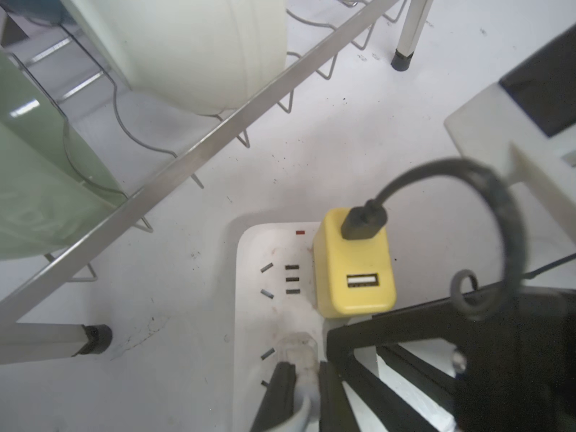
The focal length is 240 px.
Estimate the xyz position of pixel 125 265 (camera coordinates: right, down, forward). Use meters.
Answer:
(-0.112, 0.032, 0.162)

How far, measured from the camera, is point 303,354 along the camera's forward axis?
0.090 m

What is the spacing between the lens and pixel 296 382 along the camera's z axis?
0.079 meters

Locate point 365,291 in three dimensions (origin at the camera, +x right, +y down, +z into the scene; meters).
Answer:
(0.032, 0.030, 0.102)

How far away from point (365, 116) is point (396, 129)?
0.087ft

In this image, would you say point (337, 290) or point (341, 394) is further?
point (337, 290)

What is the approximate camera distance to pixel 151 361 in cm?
14.3

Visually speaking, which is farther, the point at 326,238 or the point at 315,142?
the point at 315,142

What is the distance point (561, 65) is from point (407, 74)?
172 millimetres

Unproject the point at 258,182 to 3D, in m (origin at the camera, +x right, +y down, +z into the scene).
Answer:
(-0.022, -0.024, 0.184)

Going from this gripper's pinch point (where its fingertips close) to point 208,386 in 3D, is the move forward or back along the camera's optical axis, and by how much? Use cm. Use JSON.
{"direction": "forward", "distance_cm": 4.7}

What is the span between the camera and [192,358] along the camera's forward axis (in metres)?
0.145

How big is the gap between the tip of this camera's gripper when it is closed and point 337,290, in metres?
0.034

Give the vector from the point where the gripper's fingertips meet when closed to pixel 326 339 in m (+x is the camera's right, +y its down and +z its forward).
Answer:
(0.024, 0.012, 0.041)

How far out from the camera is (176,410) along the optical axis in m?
0.137

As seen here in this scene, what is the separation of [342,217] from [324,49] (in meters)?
0.088

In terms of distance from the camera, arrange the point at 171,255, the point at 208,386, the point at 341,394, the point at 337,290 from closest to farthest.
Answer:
the point at 341,394 < the point at 337,290 < the point at 208,386 < the point at 171,255

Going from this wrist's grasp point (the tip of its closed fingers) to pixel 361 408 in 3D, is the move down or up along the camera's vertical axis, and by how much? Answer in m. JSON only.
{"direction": "down", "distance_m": 0.039}

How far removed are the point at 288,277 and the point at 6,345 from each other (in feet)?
0.418

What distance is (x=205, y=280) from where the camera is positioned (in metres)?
0.160

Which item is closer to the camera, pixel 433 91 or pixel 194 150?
pixel 194 150

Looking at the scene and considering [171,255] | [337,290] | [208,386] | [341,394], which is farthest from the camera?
[171,255]

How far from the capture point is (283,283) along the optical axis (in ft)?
0.477

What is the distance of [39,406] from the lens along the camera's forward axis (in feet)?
0.439

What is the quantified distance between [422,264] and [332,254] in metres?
0.098

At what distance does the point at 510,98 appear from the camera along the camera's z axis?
0.269ft
